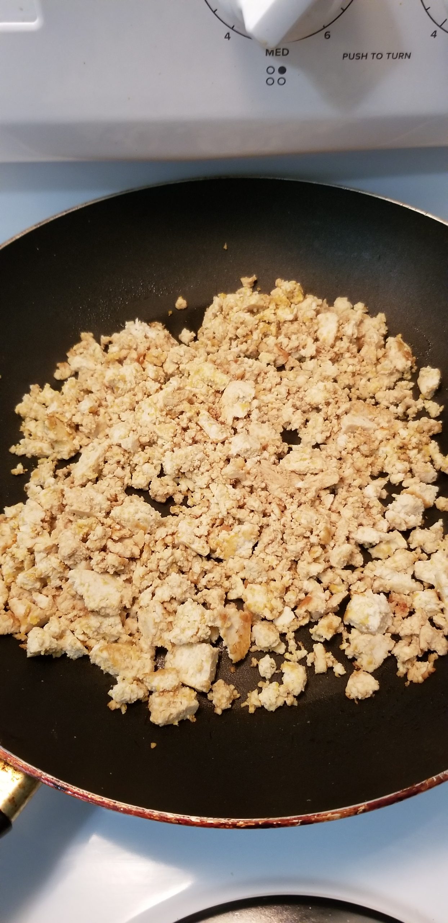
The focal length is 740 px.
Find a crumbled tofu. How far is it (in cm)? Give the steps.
Position in the image: (122, 660)
Endpoints: (90, 652), (153, 668)
Apparent size = sqrt((153 - 90)**2 + (668 - 652)**2) = 65 px
True size ~ 3.3 cm
Depth = focal length * true size / apparent size = 740 * 3.3 / 65 = 37.6 cm
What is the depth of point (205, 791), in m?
0.358
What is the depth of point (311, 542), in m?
0.392
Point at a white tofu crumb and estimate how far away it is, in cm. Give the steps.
Position in the image: (99, 591)
Endpoints: (69, 572), (122, 605)
Apparent size = sqrt((122 - 69)**2 + (605 - 572)**2) = 62 px
True size ~ 3.2 cm
Depth = focal length * true size / apparent size = 740 * 3.2 / 62 = 38.2 cm
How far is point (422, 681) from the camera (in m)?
0.380
